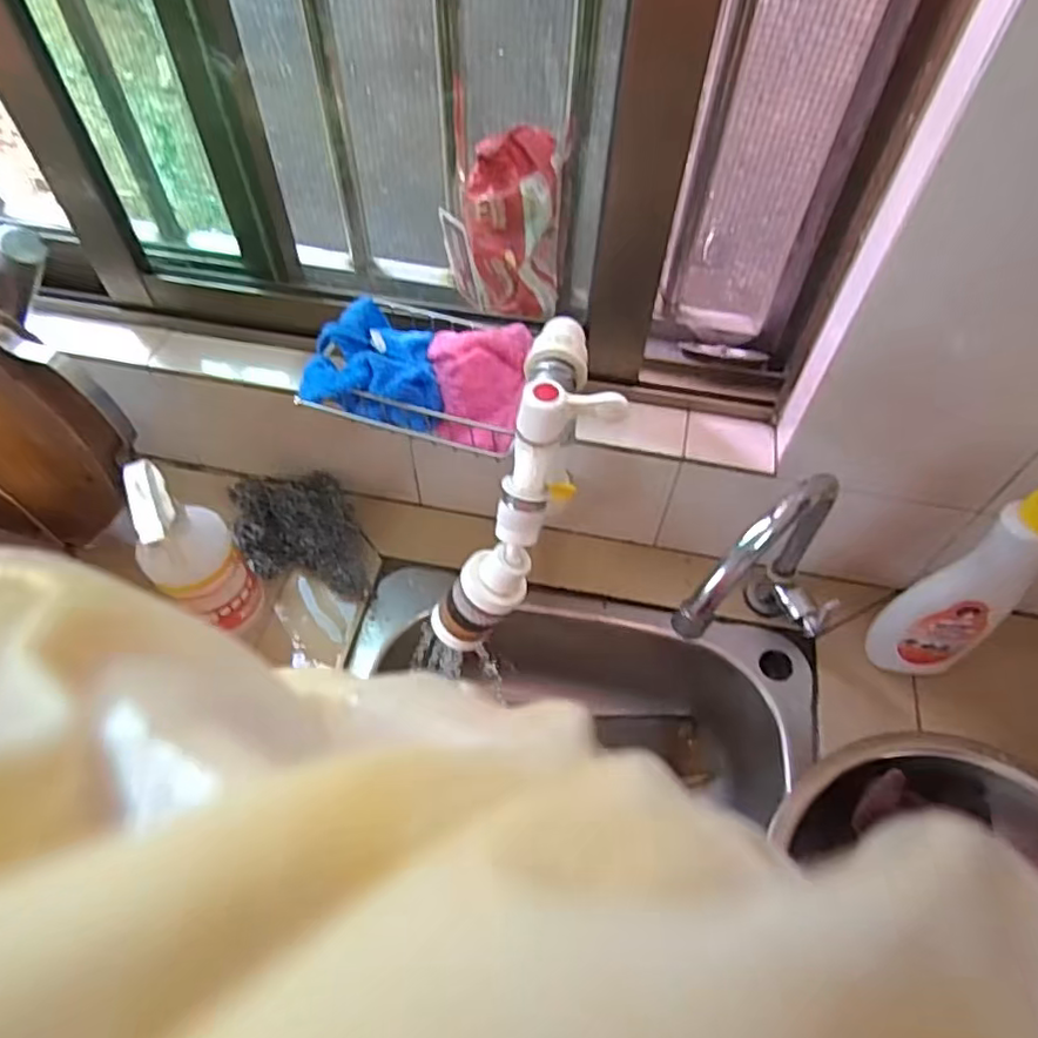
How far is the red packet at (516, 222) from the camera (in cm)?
60.0
